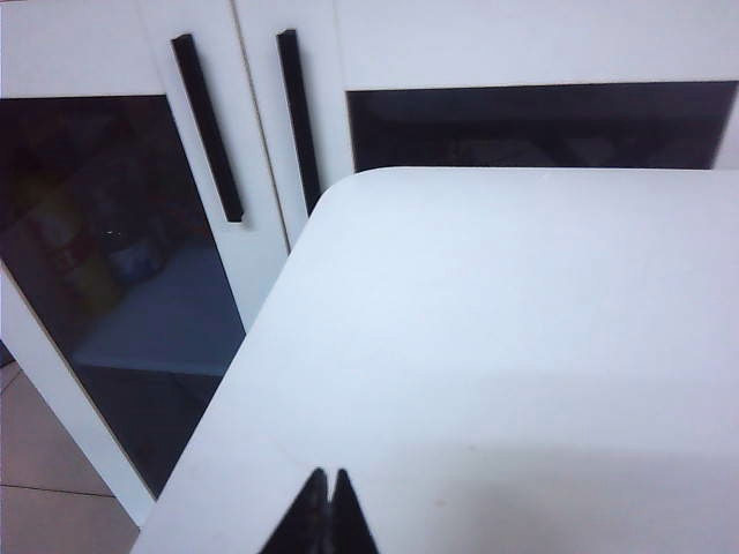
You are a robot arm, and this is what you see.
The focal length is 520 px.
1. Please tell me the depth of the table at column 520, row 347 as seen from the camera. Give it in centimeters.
21.8
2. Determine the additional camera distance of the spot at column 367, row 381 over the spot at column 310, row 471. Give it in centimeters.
3.0
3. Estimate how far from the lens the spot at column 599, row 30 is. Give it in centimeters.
32.1
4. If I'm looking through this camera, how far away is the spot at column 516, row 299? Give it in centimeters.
24.2
